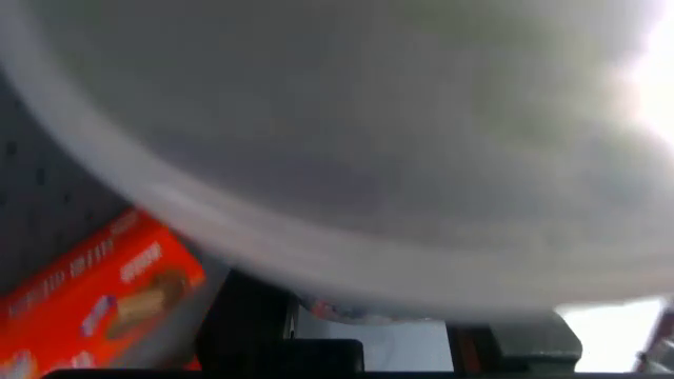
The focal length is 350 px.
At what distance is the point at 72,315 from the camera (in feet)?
0.847

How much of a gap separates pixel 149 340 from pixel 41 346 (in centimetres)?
8.7

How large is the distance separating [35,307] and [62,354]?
54mm

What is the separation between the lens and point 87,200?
0.266m

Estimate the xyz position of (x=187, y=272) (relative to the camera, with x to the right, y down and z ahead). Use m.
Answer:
(-0.146, 0.078, 0.336)

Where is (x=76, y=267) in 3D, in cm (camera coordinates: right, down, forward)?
(-19.6, 5.7, 25.8)

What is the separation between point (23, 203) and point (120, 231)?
0.203 feet

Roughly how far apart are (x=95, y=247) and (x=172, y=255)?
0.058m

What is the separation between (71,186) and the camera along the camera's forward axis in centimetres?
25.2

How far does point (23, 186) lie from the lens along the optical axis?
22.8cm

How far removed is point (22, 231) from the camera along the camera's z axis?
242mm

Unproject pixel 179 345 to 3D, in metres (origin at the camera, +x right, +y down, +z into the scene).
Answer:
(-0.147, 0.142, 0.319)

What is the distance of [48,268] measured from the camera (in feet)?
0.844

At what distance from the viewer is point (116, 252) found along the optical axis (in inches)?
10.49

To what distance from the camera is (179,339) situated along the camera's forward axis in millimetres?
323

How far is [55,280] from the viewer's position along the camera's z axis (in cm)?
25.2
